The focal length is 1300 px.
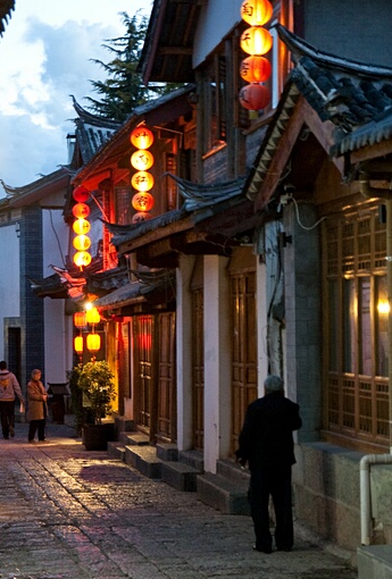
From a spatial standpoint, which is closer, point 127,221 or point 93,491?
point 93,491

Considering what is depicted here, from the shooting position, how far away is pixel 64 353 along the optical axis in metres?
38.6

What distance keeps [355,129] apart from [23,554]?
17.7ft

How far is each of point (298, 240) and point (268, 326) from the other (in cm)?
127

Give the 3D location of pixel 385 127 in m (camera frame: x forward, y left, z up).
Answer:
(9.83, -1.43, 1.22)

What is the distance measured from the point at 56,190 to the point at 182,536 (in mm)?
25453

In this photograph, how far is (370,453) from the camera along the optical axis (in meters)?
12.1

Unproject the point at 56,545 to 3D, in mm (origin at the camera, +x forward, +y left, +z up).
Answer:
(13369, 1441, -2642)

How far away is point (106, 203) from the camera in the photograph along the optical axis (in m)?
32.2

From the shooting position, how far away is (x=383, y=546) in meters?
10.6

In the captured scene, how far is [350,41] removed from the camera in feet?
48.5

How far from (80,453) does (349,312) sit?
1319 centimetres

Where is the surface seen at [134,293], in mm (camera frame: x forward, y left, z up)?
(23194, 1096, -71)

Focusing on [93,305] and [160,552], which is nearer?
[160,552]

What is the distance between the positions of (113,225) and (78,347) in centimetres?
990

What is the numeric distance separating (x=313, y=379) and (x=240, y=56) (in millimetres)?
6091

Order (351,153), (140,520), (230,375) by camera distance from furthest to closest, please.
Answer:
(230,375) → (140,520) → (351,153)

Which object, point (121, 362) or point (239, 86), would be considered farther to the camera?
point (121, 362)

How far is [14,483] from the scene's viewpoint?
1975cm

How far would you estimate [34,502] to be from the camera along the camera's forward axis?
1726 centimetres

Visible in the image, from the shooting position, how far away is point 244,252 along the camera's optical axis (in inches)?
668

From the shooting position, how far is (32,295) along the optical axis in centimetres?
3830

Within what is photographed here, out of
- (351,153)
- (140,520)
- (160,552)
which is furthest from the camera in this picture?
(140,520)
